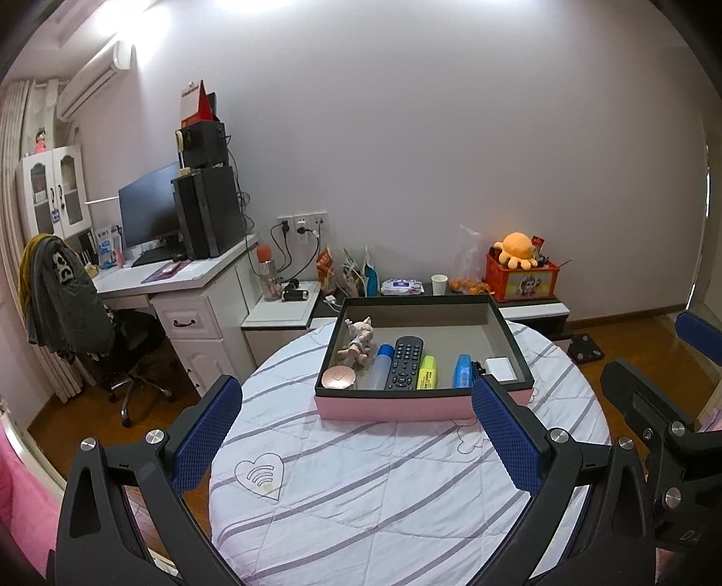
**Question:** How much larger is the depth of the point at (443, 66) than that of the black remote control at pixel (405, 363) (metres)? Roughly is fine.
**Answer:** 0.48 m

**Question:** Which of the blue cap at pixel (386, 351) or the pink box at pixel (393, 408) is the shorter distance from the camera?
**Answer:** the pink box

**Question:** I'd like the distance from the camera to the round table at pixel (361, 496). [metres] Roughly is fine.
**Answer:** 0.24 m

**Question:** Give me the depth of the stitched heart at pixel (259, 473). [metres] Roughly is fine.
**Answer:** 0.27 m

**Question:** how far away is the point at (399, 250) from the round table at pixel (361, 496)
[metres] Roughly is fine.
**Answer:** 1.15 m

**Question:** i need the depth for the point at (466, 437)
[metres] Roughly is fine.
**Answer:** 0.29 m

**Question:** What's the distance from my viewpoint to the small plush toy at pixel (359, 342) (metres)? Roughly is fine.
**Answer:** 0.42 m

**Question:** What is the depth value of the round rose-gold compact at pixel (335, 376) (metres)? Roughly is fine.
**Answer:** 0.35 m

